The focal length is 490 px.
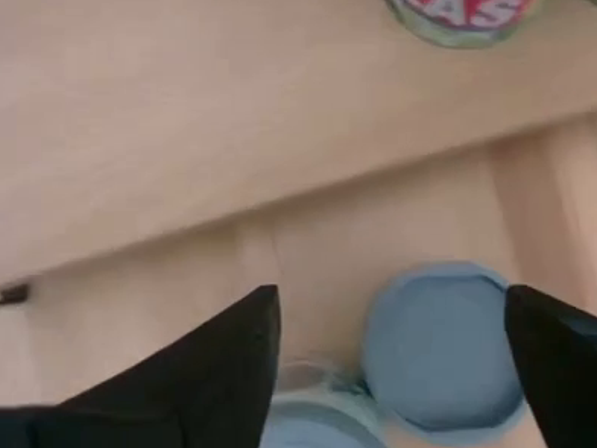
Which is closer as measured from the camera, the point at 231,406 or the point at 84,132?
the point at 231,406

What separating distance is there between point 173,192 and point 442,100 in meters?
0.096

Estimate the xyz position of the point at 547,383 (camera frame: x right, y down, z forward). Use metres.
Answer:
(0.045, 0.029, 0.083)

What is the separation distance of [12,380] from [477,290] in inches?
7.17

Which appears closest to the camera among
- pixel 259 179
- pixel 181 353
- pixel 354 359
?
pixel 181 353

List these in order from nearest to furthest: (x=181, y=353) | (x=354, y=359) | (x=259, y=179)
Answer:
(x=181, y=353) → (x=259, y=179) → (x=354, y=359)

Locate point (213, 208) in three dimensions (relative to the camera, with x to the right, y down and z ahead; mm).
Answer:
(-27, -5, 166)

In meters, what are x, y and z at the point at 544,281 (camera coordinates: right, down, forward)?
(0.101, 0.024, 0.192)

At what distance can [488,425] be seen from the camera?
16.5 cm

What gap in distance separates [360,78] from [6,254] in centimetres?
13.0

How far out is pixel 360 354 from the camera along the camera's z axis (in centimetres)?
19.4

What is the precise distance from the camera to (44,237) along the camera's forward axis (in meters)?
0.168

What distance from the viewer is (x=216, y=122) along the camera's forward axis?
170 millimetres

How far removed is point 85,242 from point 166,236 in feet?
0.082

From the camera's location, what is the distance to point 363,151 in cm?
16.5

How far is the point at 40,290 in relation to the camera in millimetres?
207

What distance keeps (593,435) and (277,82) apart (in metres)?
0.139

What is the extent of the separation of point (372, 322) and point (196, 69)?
107 mm

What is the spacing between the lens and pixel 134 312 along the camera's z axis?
0.204m

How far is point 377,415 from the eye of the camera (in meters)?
0.168

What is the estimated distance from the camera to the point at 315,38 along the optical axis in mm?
172

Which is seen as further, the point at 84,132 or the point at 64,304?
the point at 64,304

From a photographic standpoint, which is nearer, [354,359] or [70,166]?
[70,166]
